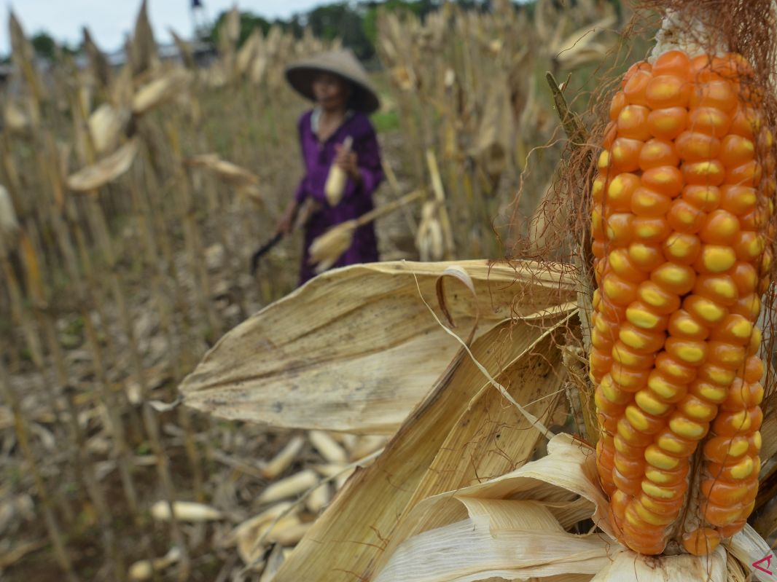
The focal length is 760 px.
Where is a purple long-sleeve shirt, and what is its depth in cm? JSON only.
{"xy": [353, 191], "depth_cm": 348.8}
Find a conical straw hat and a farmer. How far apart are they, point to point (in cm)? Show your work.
Conical straw hat: pixel (340, 69), depth ≈ 338.0 cm
Farmer: pixel (327, 149), depth ≈ 351.0 cm
Gap across the image ≈ 34.1 cm
Depth gap = 351.0 − 338.0 = 13.0 cm
Distance = √(gap across the image² + depth gap²) = √(34.1² + 13.0²) = 36.5 cm
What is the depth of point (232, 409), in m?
1.64
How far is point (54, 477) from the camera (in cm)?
317.1
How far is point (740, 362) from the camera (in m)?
1.23
